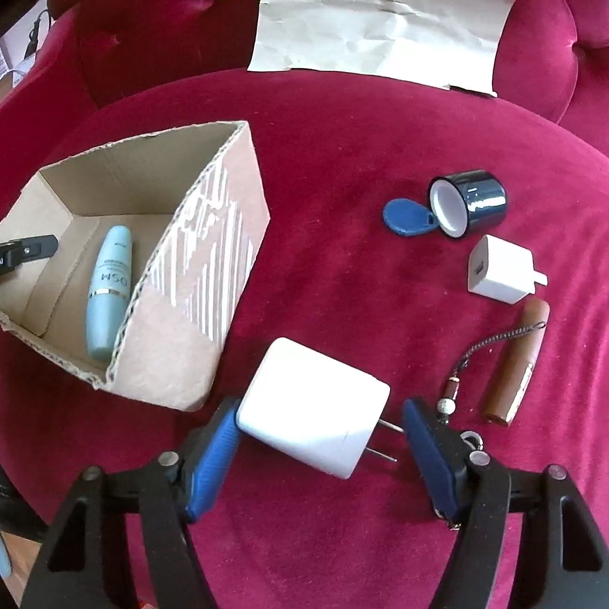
(1) Can the hand, opened 0.094 m, get around the large white charger located at <307, 405>?
(A) Yes
(B) No
Solution: (A) Yes
(2) Distance of the small white charger located at <503, 274> relative to the pale blue bottle located at <112, 274>?
(A) 0.43 m
(B) 0.10 m
(C) 0.05 m
(D) 0.21 m
Solution: (D) 0.21 m
(3) distance camera the large white charger located at <307, 405>
(A) 0.07 m
(B) 0.11 m
(C) 0.15 m
Solution: (B) 0.11 m
